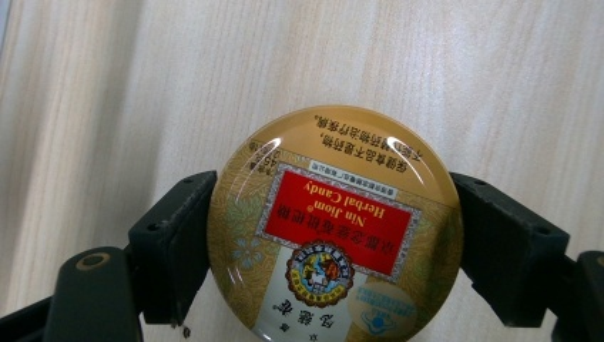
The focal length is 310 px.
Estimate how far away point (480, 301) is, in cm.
11.2
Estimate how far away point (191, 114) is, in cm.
11.0
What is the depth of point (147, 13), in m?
0.11
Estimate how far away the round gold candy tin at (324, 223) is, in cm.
8.0
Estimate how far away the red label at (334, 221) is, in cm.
7.9
